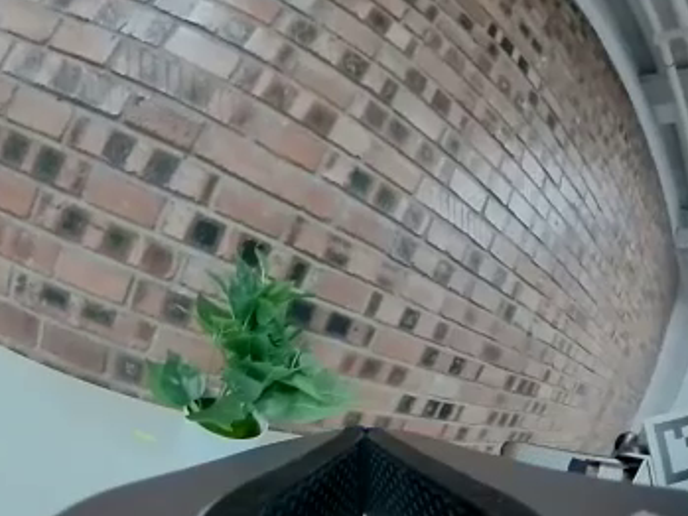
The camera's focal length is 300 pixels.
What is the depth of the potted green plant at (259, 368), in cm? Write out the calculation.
Physical size: about 19.7 cm
Opposite edges: (199, 324), (327, 417)
Size in pixels = sqrt((327 - 199)^2 + (417 - 324)^2) = 158 px
Depth = focal length * physical size / size in pixels = 300 * 19.7 / 158 = 37.4 cm
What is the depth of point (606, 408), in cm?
140.5
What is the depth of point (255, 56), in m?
0.380
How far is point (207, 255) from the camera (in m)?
0.419
